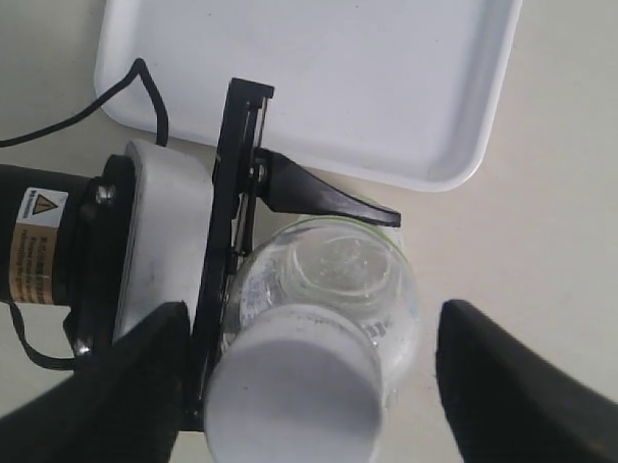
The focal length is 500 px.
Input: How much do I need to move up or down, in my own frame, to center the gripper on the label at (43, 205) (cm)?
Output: 0.3 cm up
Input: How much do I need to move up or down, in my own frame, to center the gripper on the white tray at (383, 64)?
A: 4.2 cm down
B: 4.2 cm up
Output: B
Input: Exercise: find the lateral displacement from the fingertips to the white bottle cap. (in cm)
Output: 0.5 cm to the left
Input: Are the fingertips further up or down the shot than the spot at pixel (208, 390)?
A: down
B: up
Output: B
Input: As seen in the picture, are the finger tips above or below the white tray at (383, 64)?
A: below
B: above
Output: A
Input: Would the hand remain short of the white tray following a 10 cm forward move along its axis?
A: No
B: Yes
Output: B
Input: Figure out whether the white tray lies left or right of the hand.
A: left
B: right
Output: B
